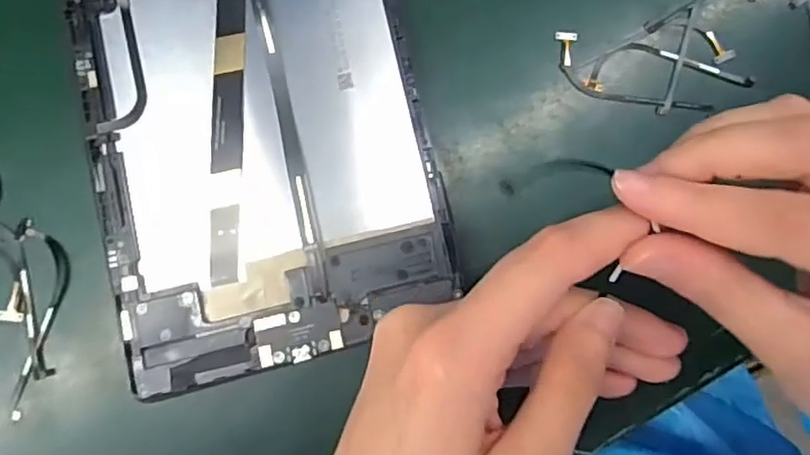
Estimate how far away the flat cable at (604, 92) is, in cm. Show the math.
Edge pixels: (554, 33), (705, 115)
Actual size ~ 8.7 cm
Size in the image = sqrt((705 - 554)**2 + (115 - 33)**2) = 172 px
Focal length ~ 610 px
Distance = focal length * actual size / size in the image = 610 * 8.7 / 172 = 30.9 cm
